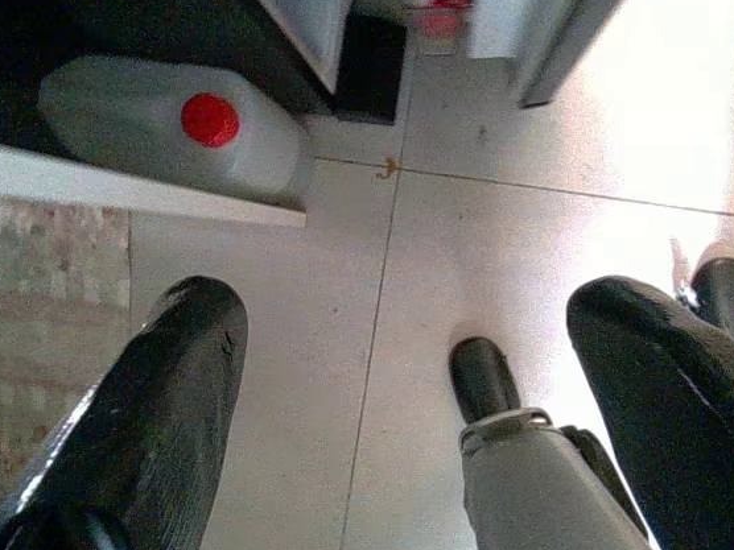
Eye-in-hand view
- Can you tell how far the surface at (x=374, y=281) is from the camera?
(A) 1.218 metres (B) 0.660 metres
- B
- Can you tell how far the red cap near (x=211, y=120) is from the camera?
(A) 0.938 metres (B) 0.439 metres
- B
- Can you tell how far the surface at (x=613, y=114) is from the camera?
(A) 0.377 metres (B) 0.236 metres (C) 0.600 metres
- C
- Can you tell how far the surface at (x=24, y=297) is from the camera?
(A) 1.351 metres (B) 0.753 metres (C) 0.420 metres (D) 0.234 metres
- B
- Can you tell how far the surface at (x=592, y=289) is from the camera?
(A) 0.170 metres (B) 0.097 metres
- B
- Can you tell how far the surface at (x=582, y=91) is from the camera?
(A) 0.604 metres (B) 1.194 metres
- A
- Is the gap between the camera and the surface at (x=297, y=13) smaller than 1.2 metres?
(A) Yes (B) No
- A
